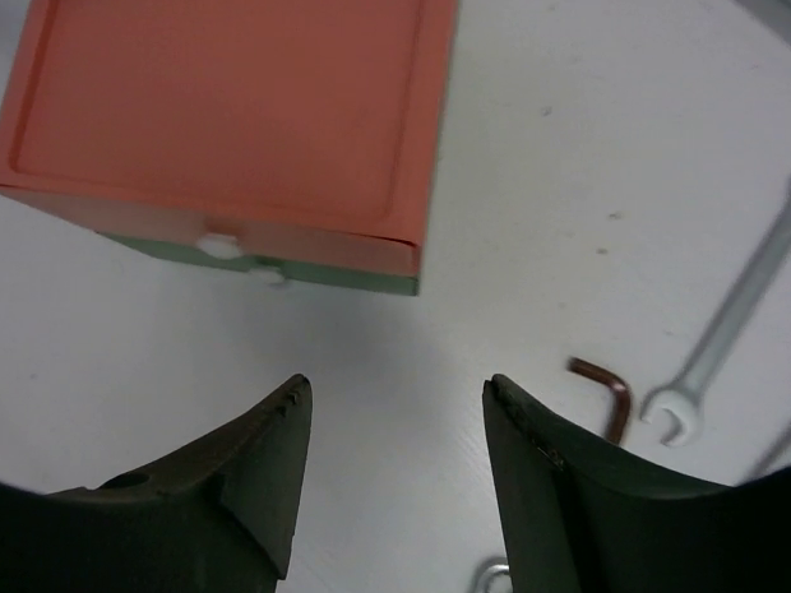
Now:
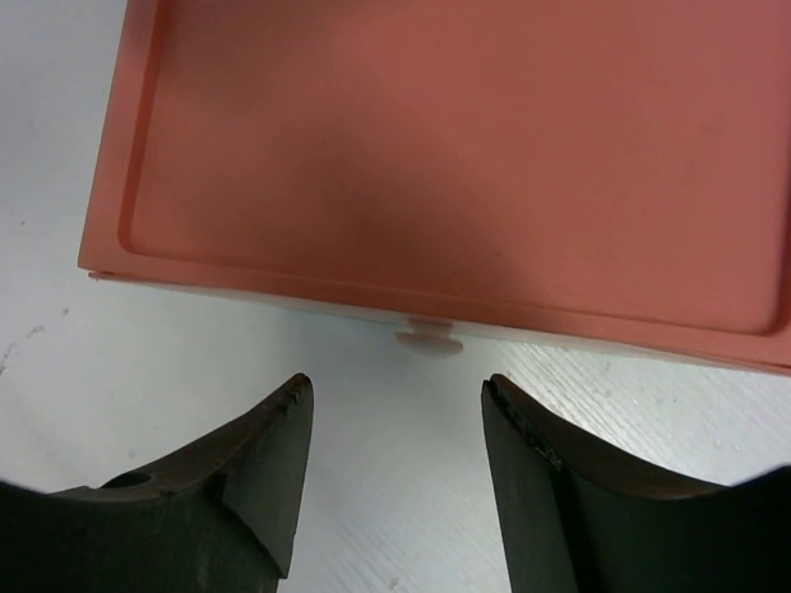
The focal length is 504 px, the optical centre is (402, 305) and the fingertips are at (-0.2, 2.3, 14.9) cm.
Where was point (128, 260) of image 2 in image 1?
[18, 178]
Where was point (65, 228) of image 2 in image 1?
out of view
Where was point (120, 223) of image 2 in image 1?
[11, 152]
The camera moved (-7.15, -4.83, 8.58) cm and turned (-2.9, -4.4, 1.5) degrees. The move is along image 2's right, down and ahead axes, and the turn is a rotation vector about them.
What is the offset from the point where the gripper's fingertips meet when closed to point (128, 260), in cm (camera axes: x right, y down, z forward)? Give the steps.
Match in image 1: (18, 178)
Lens distortion: small
Without the rotation = (18, 178) rotated by (2.9, 4.4, -1.5) degrees = (68, 167)
Disparity in y = 167 - 260 = -93 px
Pixels from centre = 167 - 305 = -138 px
Depth = (focal length * move down - pixels from centre * move ahead) / disparity = (504 * (-4.83) - (-138) * 8.58) / (-93) = (-2434.32 - (-1184.04)) / (-93) = -1250.28 / (-93) = 13.4 cm
Right of the camera = (x - centre x) * depth / focal length = (128 - 402) * 13.4 / 504 = -7.3 cm
Down from the camera = (y - centre y) * depth / focal length = (260 - 305) * 13.4 / 504 = -1.2 cm
Offset = (right, down, depth) - fingertips = (-7.3, -1.2, 13.4) - (-0.2, 2.3, 14.9) = (-7.1, -3.5, -1.5) cm
Between the fingers? no
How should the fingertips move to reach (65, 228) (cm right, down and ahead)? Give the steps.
Match in image 1: out of view, so can't triangulate
Depth ≈ 29.4 cm
Right of the camera ≈ -20.0 cm
Down from the camera ≈ -4.5 cm
Offset = (right, down, depth) - fingertips = (-20.0, -4.5, 29.4) - (-0.2, 2.3, 14.9) = (-19.8, -6.8, 14.5) cm
Between the fingers? no
